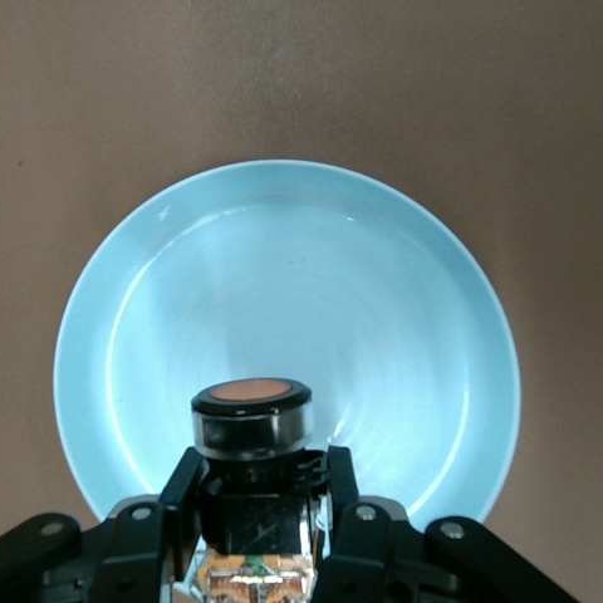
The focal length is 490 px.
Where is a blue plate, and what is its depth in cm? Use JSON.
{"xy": [302, 270], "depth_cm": 20.2}
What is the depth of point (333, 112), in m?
0.20
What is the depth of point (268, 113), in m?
0.20
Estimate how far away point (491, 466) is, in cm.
19.1
